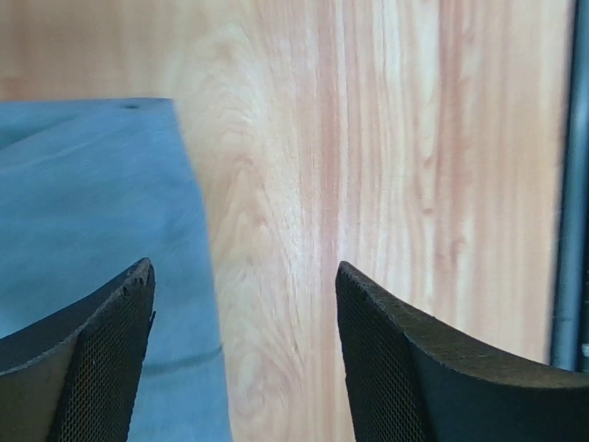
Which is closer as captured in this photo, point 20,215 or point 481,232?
point 20,215

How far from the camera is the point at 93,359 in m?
0.09

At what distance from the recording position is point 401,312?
0.10m

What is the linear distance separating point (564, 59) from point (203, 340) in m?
0.24

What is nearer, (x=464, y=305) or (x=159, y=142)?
(x=159, y=142)

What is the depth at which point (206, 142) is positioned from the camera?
8.42 inches

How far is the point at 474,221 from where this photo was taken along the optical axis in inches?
10.17

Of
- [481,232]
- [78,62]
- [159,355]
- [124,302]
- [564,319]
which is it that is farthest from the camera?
[564,319]

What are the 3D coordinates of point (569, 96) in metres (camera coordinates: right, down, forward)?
(0.144, -0.066, 0.260)

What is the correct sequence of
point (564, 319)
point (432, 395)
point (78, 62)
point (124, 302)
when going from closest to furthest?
point (432, 395) < point (124, 302) < point (78, 62) < point (564, 319)

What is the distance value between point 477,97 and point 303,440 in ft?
0.67

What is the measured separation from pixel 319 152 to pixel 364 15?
0.07 m

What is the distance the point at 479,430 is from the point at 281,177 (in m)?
0.17

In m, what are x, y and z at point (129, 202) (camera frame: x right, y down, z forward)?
(-0.077, -0.009, 0.208)

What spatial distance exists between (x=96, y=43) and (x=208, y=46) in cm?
4.9

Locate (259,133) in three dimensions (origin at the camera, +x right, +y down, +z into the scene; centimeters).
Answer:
(-1.7, -4.2, 22.0)

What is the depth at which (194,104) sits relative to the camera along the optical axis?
20.9cm

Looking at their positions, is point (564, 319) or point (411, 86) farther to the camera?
point (564, 319)

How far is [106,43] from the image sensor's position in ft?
0.64

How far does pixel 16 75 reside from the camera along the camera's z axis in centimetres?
18.7

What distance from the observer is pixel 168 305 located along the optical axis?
219 mm

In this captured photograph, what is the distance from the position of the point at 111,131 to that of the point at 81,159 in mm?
18

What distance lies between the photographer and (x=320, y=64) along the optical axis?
222mm
